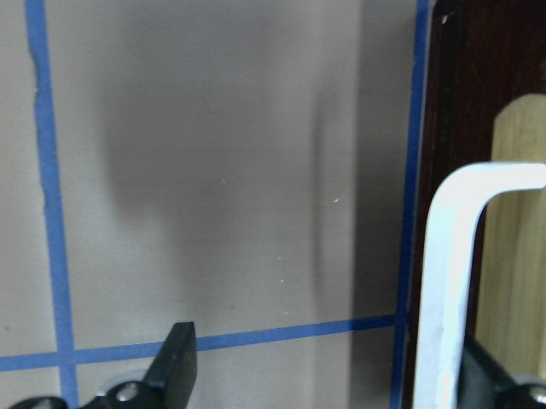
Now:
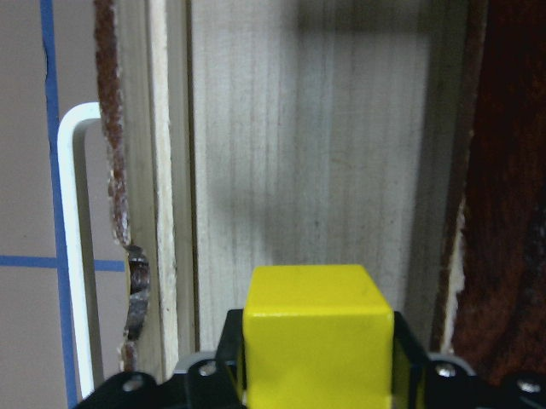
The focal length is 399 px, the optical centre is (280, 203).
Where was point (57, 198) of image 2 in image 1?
[57, 269]
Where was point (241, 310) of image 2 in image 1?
moved
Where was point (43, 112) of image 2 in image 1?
[32, 146]
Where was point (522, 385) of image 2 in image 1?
on the gripper
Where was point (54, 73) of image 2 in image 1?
[48, 90]
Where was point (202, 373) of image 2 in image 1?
on the gripper
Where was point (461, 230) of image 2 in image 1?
out of view
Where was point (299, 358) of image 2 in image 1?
out of view
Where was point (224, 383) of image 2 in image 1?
on the gripper
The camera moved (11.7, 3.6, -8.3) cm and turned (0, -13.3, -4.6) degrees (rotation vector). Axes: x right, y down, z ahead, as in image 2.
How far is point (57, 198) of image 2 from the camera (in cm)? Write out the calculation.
Match in image 1: (57, 269)
Lens distortion: small
Corrected for the turn = (57, 269) rotated by (0, 13.3, 4.6) degrees = (162, 250)
Parallax in x = 162 - 57 = 105 px
Pixels from centre = 162 - 280 = -118 px
Depth = (focal length * move right - pixels from centre * move ahead) / parallax = (399 * 11.7 - (-118) * (-8.3)) / 105 = (4668.3 - 979.4) / 105 = 3688.9 / 105 = 35.1 cm
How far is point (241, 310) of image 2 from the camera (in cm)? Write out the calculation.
Match in image 1: it moved, so can't triangulate
Estimated depth ~ 14.8 cm
